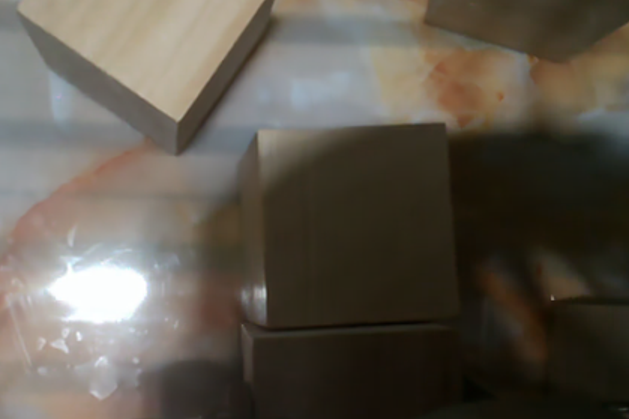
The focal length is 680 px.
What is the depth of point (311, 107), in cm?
26.7
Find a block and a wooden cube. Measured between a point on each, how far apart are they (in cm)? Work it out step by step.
Block: pixel (346, 188), depth ≈ 20.7 cm
Wooden cube: pixel (542, 9), depth ≈ 24.2 cm
Offset in the image plane ≈ 10.0 cm
Depth offset = 24.2 − 20.7 = 3.5 cm
Distance = √(offset in the image plane² + depth offset²) = √(10.0² + 3.5²) = 10.6 cm
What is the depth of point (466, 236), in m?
0.269
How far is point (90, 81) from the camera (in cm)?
23.2
